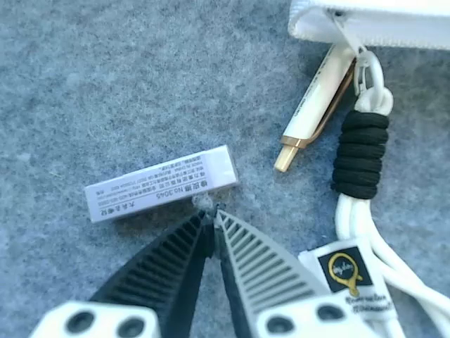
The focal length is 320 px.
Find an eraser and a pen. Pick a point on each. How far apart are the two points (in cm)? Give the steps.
Eraser: pixel (162, 183), depth ≈ 12.3 cm
Pen: pixel (316, 113), depth ≈ 12.6 cm
Difference across the image ≈ 6.6 cm
Depth difference = 12.6 - 12.3 = 0.3 cm
Distance = sqrt(difference across the image^2 + depth difference^2) = sqrt(6.6^2 + 0.3^2) = 6.6 cm
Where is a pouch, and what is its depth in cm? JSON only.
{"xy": [373, 24], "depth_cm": 10.8}
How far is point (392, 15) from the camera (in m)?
0.102
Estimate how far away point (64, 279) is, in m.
0.140
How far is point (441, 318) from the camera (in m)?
0.116
